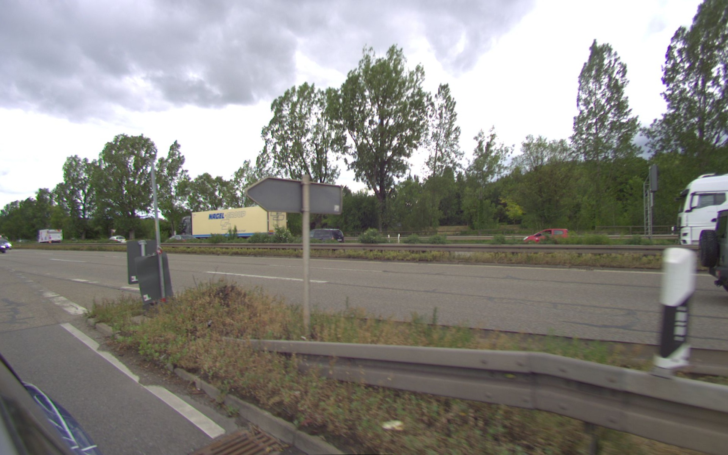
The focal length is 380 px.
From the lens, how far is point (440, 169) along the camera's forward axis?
4350 centimetres

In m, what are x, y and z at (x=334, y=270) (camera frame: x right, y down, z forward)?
(-0.92, 1.69, 14.75)

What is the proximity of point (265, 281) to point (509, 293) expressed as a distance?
699 centimetres

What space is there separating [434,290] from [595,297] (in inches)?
131

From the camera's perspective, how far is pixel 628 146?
109 ft

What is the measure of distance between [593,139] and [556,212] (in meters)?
8.12

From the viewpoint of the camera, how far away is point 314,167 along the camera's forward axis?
2155 inches

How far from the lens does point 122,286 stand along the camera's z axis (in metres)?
11.3

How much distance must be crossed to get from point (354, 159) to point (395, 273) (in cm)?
3754

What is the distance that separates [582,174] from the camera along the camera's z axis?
3531 cm

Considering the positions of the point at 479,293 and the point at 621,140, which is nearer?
the point at 479,293

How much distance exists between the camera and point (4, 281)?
13.7 metres

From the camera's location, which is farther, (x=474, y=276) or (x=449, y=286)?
(x=474, y=276)

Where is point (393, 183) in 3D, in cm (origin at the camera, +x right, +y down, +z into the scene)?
(462, -541, 4948)

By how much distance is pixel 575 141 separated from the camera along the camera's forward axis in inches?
1373

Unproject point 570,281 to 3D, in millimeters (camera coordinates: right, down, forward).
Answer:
(5649, 1442, 10052)

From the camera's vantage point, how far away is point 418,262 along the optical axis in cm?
1654

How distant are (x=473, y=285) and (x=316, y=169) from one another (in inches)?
1721

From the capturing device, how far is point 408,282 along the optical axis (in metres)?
10.8

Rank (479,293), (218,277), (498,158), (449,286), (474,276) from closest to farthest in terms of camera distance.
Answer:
(479,293), (449,286), (474,276), (218,277), (498,158)

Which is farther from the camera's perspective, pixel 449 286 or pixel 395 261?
pixel 395 261

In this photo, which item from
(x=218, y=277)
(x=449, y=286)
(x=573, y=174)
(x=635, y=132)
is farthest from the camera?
(x=573, y=174)

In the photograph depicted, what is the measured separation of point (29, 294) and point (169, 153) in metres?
75.4
